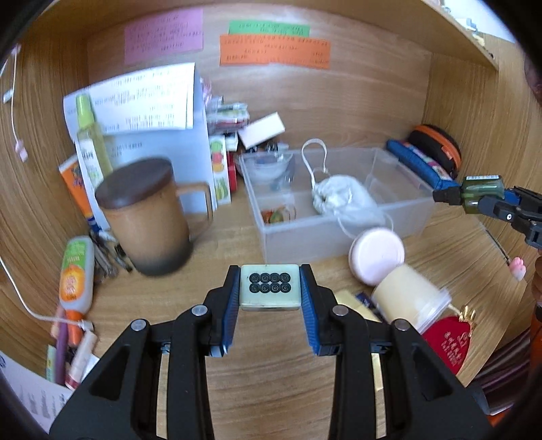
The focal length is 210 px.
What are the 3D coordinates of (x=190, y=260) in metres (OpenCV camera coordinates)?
(-0.099, 0.051, 0.239)

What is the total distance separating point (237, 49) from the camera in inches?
10.63

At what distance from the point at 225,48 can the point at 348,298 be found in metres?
0.408

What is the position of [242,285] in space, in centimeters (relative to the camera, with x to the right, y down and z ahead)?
(-1.5, 3.6, 10.8)

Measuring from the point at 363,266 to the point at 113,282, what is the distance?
29.6 centimetres

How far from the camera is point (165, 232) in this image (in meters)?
0.188

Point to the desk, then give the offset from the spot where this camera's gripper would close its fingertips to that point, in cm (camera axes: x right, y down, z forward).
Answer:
(271, 372), offset (0.1, 9.8, 1.4)

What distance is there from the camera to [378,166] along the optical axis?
34.4 cm

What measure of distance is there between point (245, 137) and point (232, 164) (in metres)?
0.051

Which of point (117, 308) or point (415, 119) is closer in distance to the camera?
point (117, 308)

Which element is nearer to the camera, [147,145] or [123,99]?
[123,99]

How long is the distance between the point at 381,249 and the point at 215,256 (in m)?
0.191

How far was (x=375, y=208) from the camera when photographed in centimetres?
20.1

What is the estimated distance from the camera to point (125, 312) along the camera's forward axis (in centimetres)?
17.4

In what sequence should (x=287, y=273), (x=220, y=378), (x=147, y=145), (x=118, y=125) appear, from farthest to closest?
1. (x=147, y=145)
2. (x=118, y=125)
3. (x=220, y=378)
4. (x=287, y=273)

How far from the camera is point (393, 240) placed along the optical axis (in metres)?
0.193

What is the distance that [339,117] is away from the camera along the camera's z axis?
39.9cm

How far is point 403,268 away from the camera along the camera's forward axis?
168mm
